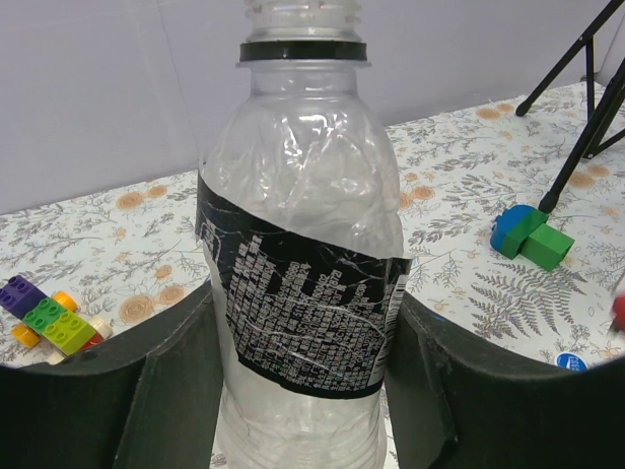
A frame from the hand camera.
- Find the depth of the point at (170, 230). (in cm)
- Roughly 53.6 cm.
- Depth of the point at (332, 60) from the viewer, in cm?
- 8.9 cm from the camera.
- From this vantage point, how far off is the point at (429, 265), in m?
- The camera is 0.471 m from the point at (429, 265).
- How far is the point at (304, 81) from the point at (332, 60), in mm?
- roughly 8 mm
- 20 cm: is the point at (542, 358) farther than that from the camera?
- yes
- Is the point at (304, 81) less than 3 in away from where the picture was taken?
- no
